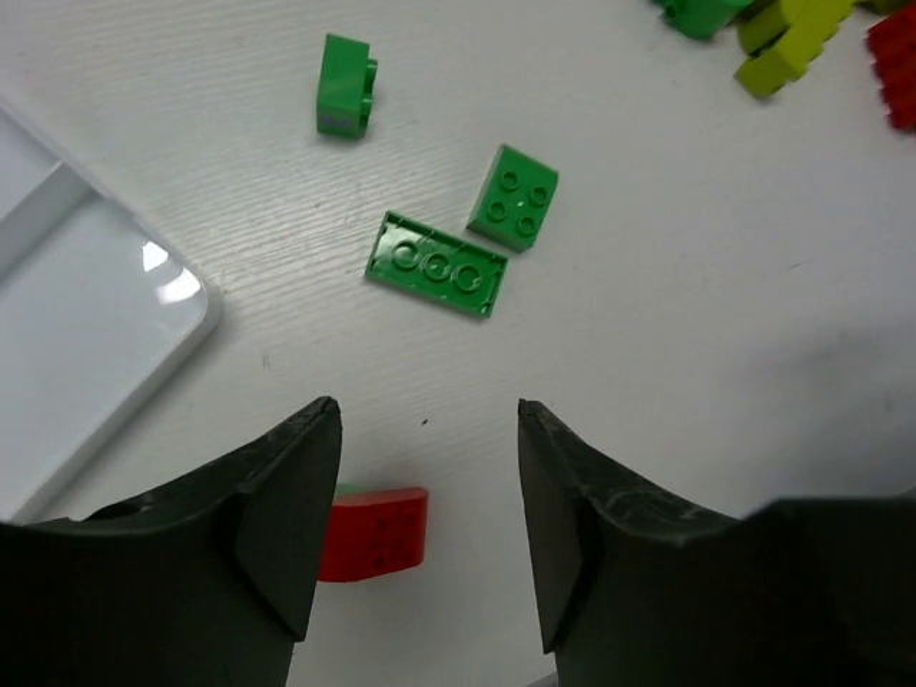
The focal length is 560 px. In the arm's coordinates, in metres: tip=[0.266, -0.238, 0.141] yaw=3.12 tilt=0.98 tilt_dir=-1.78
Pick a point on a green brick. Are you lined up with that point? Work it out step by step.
Green brick: pixel (348, 67)
Going straight down, the gripper lands at: (370, 400)
Offset right in the picture ≈ -0.015 m
Offset up in the picture ≈ 0.145 m
Picture right, in the arm's axes = (cos(yaw), sin(yaw)) = (cos(3.12), sin(3.12)) = (-1.000, 0.022)
Picture up, in the arm's axes = (-sin(yaw), cos(yaw)) = (-0.022, -1.000)
Move = offset right × picture right + offset up × picture up = -0.015 × (-1.000, 0.022) + 0.145 × (-0.022, -1.000) = (0.012, -0.145) m
Goal = tip + move = (0.266, -0.238) + (0.012, -0.145) = (0.278, -0.383) m
Length of the move = √(0.012² + (-0.145)²) = 0.145 m
Lined up (within 0.02 m)? 0.145 ≥ 0.02, so no
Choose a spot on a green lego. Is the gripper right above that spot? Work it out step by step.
Green lego: pixel (421, 261)
Going straight down, the gripper lands at: (370, 400)
Offset right in the picture ≈ 0.023 m
Offset up in the picture ≈ 0.068 m
Picture right, in the arm's axes = (cos(yaw), sin(yaw)) = (cos(3.12), sin(3.12)) = (-1.000, 0.022)
Picture up, in the arm's axes = (-sin(yaw), cos(yaw)) = (-0.022, -1.000)
Move = offset right × picture right + offset up × picture up = 0.023 × (-1.000, 0.022) + 0.068 × (-0.022, -1.000) = (-0.024, -0.067) m
Goal = tip + move = (0.266, -0.238) + (-0.024, -0.067) = (0.242, -0.305) m
Length of the move = √((-0.024)² + (-0.067)²) = 0.071 m
Lined up (within 0.02 m)? 0.071 ≥ 0.02, so no
